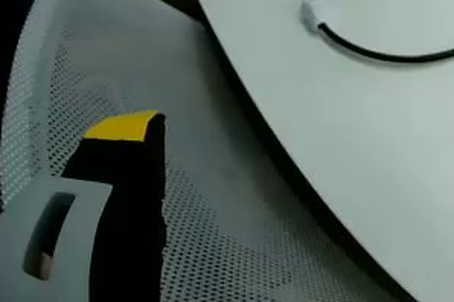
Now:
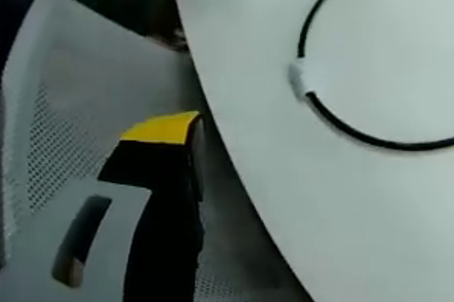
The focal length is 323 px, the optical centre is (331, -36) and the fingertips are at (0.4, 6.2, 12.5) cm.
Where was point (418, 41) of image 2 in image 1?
out of view
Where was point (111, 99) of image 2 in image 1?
[132, 58]
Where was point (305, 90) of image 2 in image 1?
[317, 22]
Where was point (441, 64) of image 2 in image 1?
out of view
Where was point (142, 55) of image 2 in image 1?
[158, 19]
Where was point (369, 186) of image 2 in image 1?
[379, 99]
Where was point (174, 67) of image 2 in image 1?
[188, 29]
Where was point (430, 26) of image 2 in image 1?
out of view
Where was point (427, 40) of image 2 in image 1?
out of view
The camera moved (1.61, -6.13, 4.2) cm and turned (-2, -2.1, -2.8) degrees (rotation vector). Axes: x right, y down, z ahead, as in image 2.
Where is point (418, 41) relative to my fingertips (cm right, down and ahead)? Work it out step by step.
Same point in image 1: out of view, so can't triangulate
Depth by eye ~ 27.8 cm
Right of the camera ~ 7.8 cm
Down from the camera ~ 7.0 cm
Offset = (right, down, depth) - fingertips = (7.8, 7.0, 27.8) - (0.4, 6.2, 12.5) = (7.4, 0.8, 15.3) cm
If I closed now, would that point be between the fingertips? no
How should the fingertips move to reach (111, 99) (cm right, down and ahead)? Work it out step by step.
Same point in image 1: (132, 58)
Lens distortion: too large to triangulate
Depth by eye ~ 21.3 cm
Right of the camera ~ -18.9 cm
Down from the camera ~ 11.7 cm
Offset = (right, down, depth) - fingertips = (-18.9, 11.7, 21.3) - (0.4, 6.2, 12.5) = (-19.3, 5.5, 8.8) cm
If I closed now, would that point be between the fingertips? no
